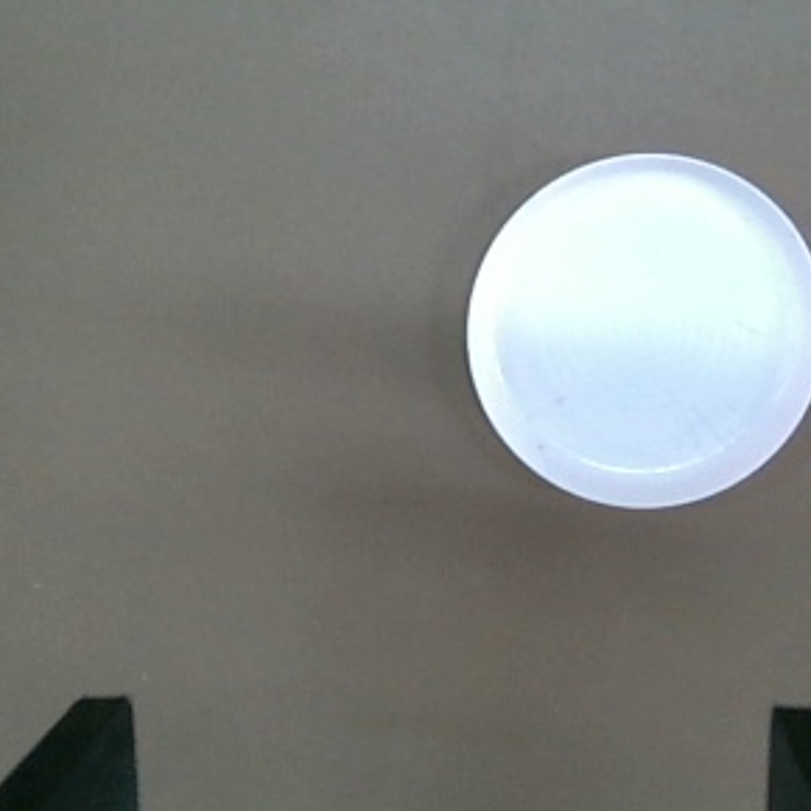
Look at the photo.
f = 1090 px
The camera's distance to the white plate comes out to 0.566 meters.
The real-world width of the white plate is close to 0.184 meters.
